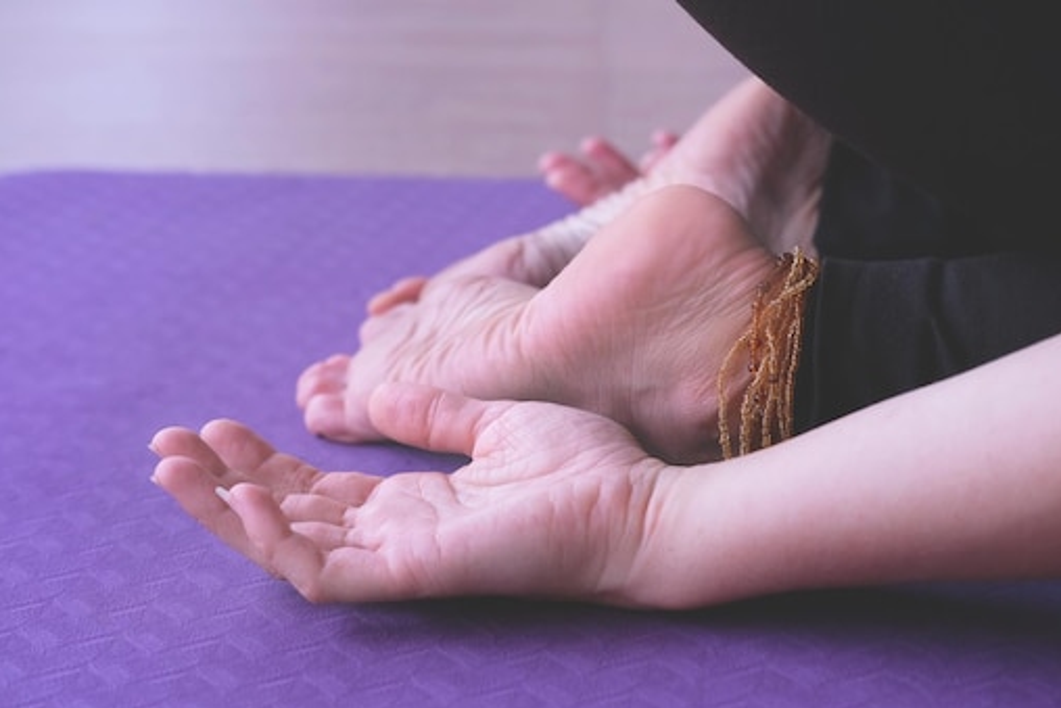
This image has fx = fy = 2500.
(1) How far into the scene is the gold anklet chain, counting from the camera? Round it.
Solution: 96 centimeters
